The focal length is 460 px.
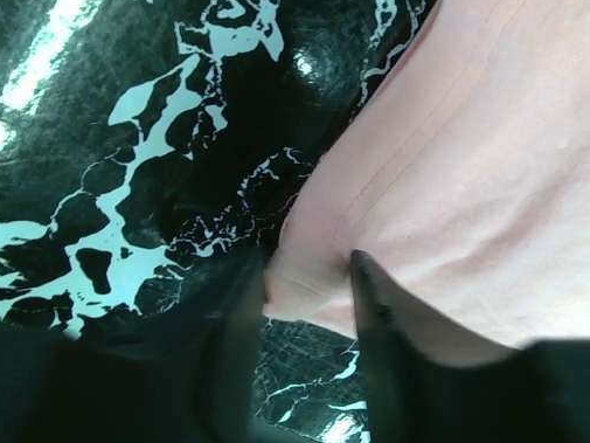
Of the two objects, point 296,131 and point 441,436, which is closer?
point 441,436

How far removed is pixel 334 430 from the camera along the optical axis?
20.3 centimetres

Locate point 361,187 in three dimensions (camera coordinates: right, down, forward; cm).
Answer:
(2.1, -1.1, 14.3)

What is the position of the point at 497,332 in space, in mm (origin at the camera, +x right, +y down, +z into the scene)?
(84, 46, 187)

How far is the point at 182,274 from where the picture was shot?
0.15m

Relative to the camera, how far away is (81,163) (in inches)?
5.10

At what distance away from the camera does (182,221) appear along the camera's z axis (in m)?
0.14

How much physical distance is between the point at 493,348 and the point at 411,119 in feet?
0.27

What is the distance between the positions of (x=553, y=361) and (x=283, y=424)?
0.18m

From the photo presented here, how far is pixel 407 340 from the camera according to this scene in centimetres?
7.7

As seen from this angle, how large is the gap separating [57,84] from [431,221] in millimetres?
118

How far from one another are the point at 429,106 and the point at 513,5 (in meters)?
0.04

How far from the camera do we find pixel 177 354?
0.07 meters

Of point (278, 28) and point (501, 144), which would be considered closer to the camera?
point (278, 28)

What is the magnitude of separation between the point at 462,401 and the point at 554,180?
0.438ft

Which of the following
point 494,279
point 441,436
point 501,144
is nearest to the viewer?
point 441,436

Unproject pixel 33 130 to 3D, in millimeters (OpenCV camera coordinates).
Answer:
(-70, -25, 123)

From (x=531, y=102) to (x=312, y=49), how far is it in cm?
7.1

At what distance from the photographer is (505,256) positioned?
0.546ft

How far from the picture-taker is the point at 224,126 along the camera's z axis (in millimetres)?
132

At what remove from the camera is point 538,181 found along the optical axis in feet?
0.50

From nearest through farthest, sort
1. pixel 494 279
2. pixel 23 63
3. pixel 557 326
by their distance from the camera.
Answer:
pixel 23 63 → pixel 494 279 → pixel 557 326

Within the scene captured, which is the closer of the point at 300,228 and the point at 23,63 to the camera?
the point at 23,63
